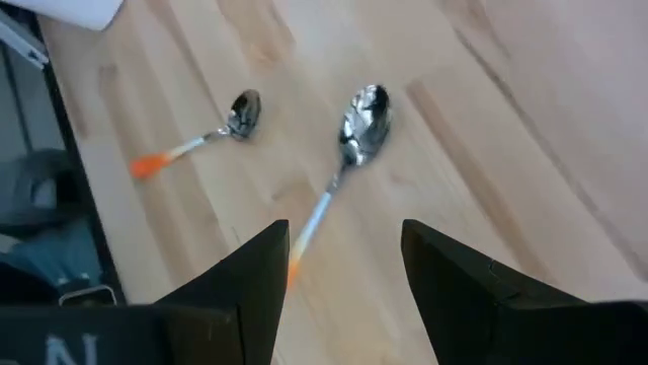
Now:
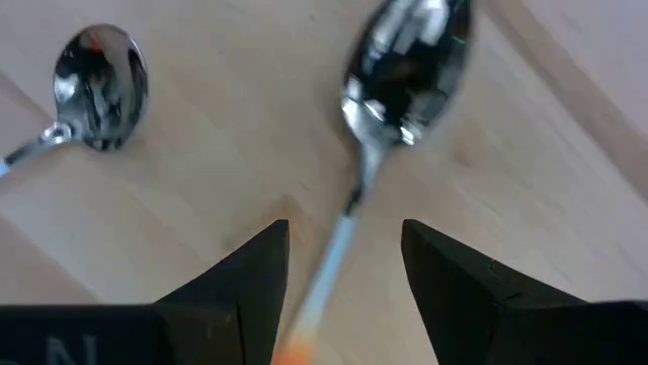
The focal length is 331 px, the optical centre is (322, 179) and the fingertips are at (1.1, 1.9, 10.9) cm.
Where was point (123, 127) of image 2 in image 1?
[248, 129]
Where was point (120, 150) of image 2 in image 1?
[245, 140]
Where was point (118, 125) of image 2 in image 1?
[247, 128]
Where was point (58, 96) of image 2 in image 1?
[230, 115]
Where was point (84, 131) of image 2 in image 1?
[235, 130]
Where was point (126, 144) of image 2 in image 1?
[248, 137]
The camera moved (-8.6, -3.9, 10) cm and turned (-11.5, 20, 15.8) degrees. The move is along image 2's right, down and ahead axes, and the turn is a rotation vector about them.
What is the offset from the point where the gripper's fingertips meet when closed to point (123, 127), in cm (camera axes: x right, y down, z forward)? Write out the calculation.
Match in image 1: (248, 129)
Lens distortion: too large to triangulate
Estimated depth: about 11.2 cm
Right of the camera = (x - centre x) * depth / focal length = (123 - 322) * 11.2 / 331 = -6.7 cm
Down from the camera = (y - centre y) * depth / focal length = (127 - 179) * 11.2 / 331 = -1.8 cm
From the fingertips = (right, down, depth) - fingertips = (-6.7, -1.8, 11.2) - (1.1, 1.9, 10.9) = (-7.8, -3.7, 0.3) cm
Between the fingers? no
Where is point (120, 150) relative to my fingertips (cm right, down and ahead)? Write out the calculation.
Match in image 1: (245, 140)
Lens distortion: small
Without the rotation = (245, 140) rotated by (11.5, -20, -15.8) degrees = (80, 104)
Parallax in y = 104 - 150 = -46 px
Pixels from centre = 104 - 179 = -75 px
Depth = (focal length * move down - pixels from centre * move ahead) / parallax = (331 * (-3.9) - (-75) * 10) / (-46) = (-1290.9 - (-750)) / (-46) = -540.9 / (-46) = 11.8 cm
Right of the camera = (x - centre x) * depth / focal length = (120 - 322) * 11.8 / 331 = -7.2 cm
Down from the camera = (y - centre y) * depth / focal length = (150 - 179) * 11.8 / 331 = -1.0 cm
From the fingertips = (right, down, depth) - fingertips = (-7.2, -1.0, 11.8) - (1.1, 1.9, 10.9) = (-8.3, -2.9, 0.9) cm
Between the fingers? no
